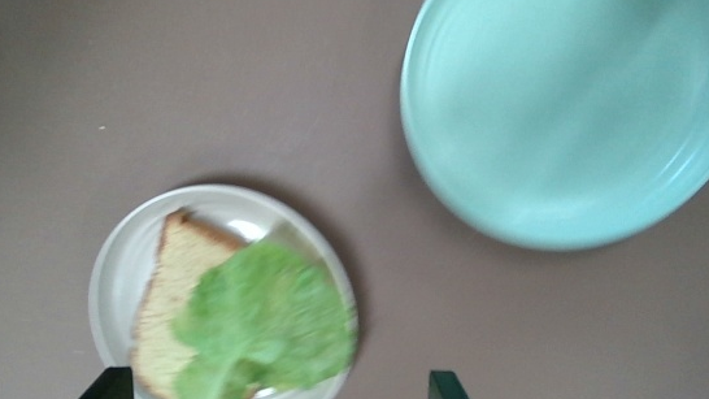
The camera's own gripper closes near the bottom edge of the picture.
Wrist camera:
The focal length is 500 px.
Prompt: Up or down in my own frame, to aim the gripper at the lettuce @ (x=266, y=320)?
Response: Move the gripper down.

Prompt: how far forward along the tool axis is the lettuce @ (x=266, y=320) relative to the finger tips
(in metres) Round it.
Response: 0.17 metres along the approach axis.

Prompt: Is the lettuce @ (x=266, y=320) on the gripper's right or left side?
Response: Left, no doubt.

